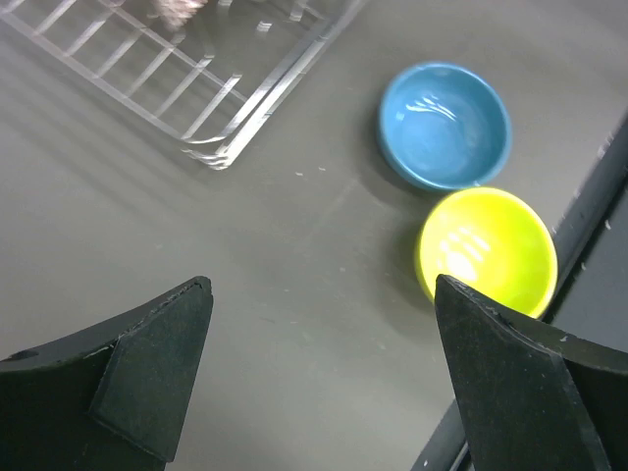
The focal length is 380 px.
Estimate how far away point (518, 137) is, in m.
0.380
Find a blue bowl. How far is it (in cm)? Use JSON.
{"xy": [445, 132], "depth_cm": 36.1}
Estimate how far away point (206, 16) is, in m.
0.356
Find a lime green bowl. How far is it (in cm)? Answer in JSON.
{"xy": [483, 237], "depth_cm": 32.4}
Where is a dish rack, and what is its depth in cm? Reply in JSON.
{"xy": [208, 80], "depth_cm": 34.5}
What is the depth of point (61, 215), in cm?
30.8
